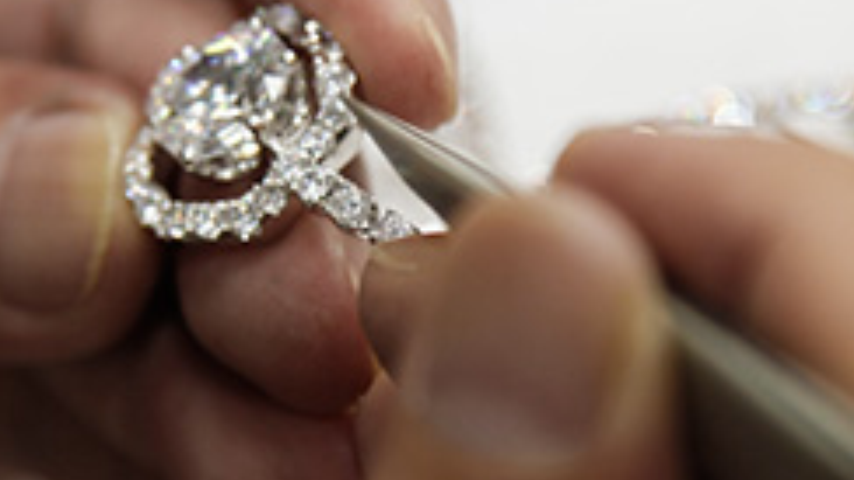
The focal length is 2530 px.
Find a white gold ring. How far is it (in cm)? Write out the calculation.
Position in the image: (253, 134)
Edges: (127, 155), (355, 117)
Size in pixels = √((355 - 127)² + (155 - 117)²) = 231 px
True size ≈ 1.5 cm
Distance from the camera = focal length × true size / size in pixels = 2530 × 1.5 / 231 = 16.4 cm
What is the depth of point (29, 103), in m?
0.164
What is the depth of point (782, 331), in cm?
13.1
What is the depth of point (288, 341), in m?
0.173
